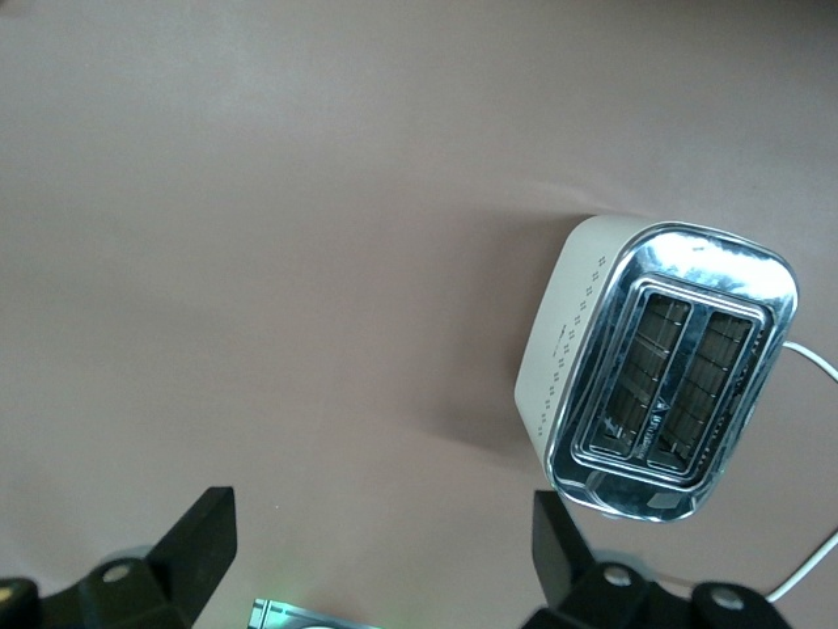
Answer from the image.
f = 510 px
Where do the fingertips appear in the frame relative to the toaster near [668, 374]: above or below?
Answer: Below
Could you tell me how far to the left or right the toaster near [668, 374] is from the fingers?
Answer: 212 millimetres to the right
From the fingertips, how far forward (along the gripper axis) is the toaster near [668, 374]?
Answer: About 241 millimetres
